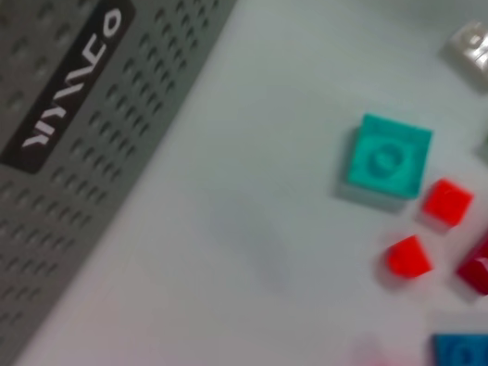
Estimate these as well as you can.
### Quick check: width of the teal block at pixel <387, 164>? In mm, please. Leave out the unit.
31

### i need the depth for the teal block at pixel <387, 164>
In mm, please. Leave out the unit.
249

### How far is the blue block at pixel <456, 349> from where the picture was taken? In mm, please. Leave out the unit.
228

